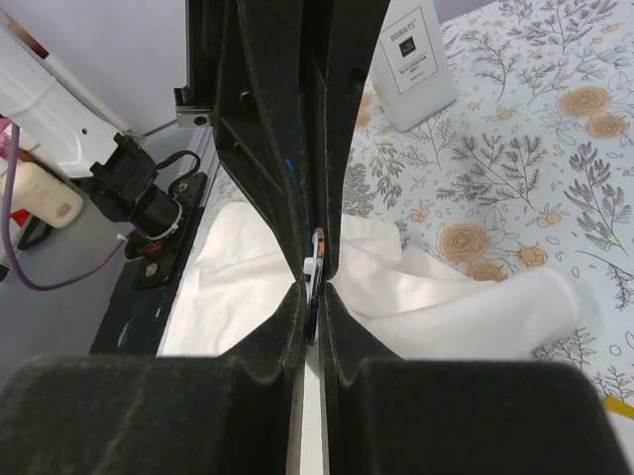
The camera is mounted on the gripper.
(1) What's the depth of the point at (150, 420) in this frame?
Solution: 3.1 cm
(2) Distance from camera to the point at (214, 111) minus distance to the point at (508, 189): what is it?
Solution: -16.6 cm
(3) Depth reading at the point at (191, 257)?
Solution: 50.3 cm
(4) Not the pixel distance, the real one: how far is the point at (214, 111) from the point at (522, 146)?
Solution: 30.4 cm
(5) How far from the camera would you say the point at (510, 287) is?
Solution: 27.3 cm
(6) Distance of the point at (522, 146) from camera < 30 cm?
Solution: no
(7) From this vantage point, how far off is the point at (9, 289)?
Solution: 71.2 cm
